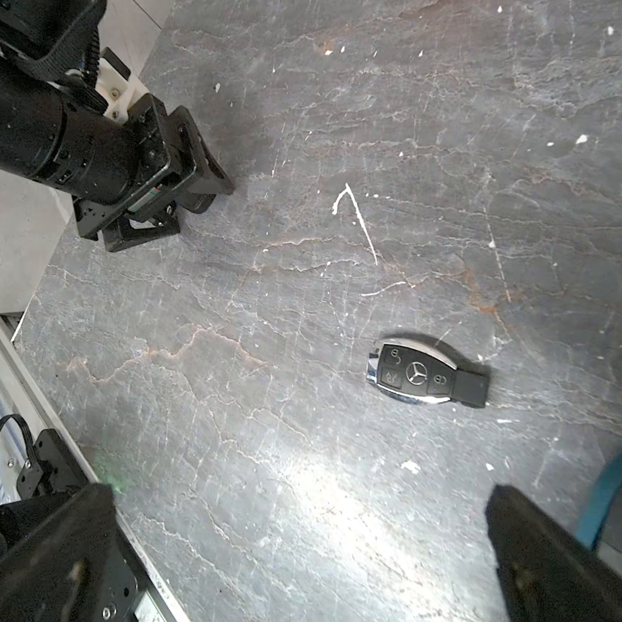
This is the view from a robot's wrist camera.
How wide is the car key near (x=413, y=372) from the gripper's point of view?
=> 1.3 inches
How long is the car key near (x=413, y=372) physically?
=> 2.9 inches
